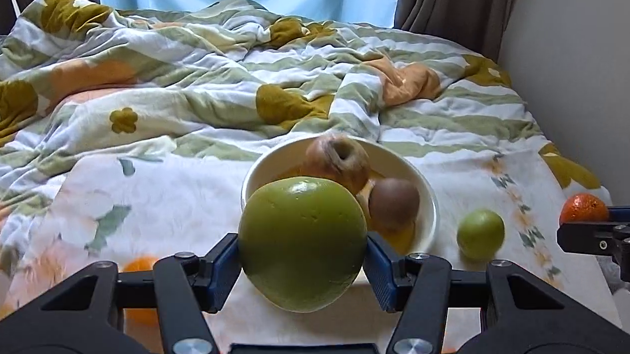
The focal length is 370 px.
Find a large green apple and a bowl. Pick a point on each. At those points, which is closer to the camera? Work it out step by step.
Large green apple: at (301, 227), depth ≈ 11.8 cm
Bowl: at (284, 157), depth ≈ 40.8 cm
Comparison: 11.8 < 40.8
Closer to the camera: large green apple
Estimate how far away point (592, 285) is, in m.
0.303
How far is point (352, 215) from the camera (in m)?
0.125
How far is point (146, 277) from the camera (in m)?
0.100
